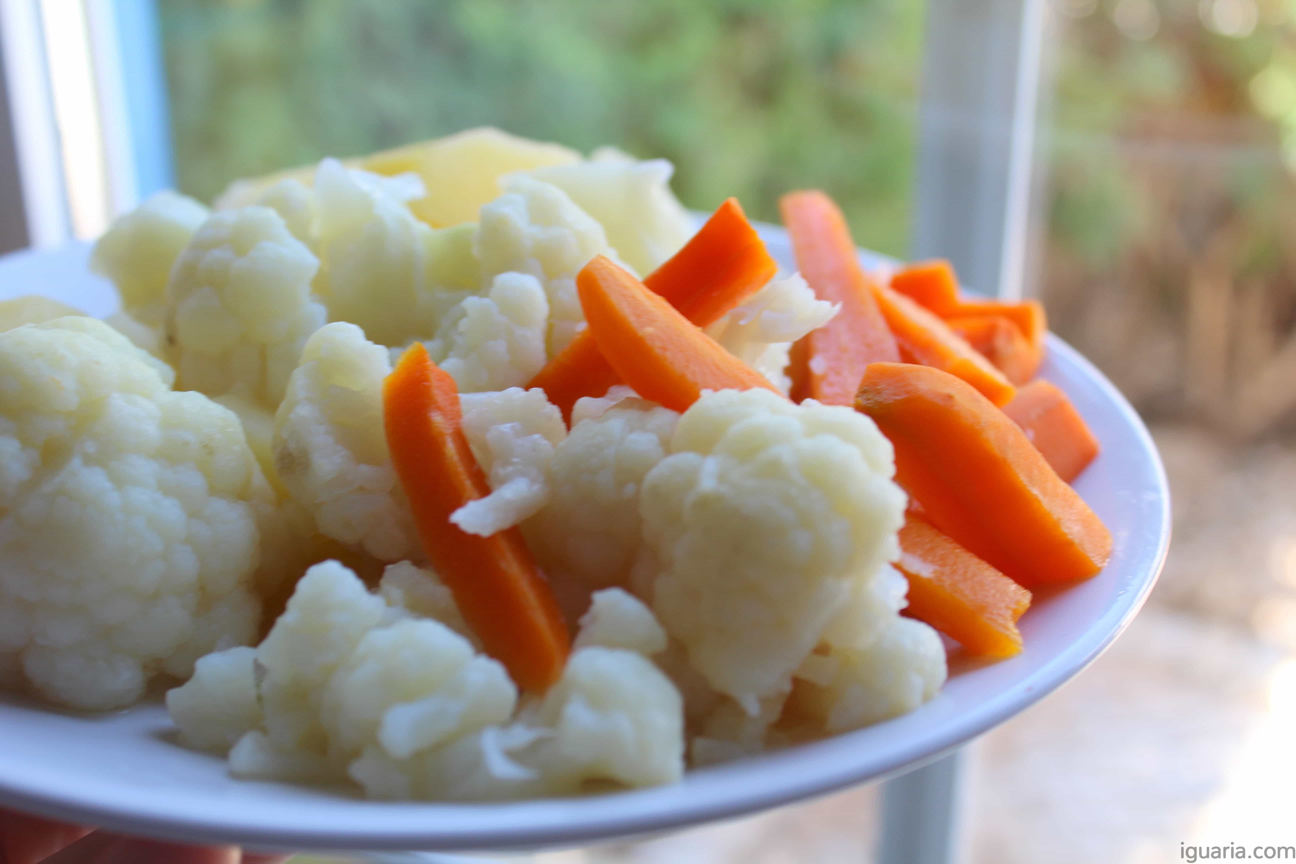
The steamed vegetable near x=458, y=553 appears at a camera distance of 28 centimeters.
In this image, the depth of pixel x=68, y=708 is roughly 29 centimeters.
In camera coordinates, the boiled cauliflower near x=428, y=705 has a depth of 26 centimeters.
